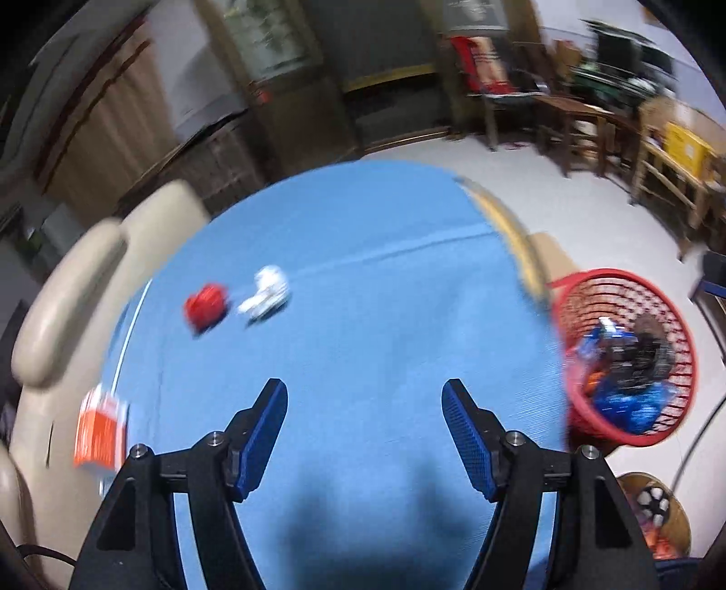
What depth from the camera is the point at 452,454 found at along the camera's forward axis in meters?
0.195

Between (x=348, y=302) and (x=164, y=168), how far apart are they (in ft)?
7.808

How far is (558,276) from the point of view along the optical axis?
1.478 ft

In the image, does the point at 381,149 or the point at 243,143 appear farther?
the point at 381,149

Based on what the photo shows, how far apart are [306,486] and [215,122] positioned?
2.281m

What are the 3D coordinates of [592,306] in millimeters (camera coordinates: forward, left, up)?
(297, -325, 7)

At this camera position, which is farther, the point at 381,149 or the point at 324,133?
the point at 381,149

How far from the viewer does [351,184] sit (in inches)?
21.72

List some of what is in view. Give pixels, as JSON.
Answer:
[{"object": "sofa", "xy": [68, 290]}]

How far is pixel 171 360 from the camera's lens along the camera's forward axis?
14.86 inches

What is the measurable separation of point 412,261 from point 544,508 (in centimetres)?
30.5

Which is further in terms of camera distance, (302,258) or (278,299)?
(302,258)

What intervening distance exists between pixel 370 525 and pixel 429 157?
7.618ft

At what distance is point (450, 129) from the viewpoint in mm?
2123

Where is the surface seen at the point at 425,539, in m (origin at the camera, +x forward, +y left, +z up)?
(0.155, -0.048, -0.172)

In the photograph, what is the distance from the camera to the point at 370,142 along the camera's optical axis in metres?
2.425

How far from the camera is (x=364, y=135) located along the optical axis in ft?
7.859

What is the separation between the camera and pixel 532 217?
3.927 feet
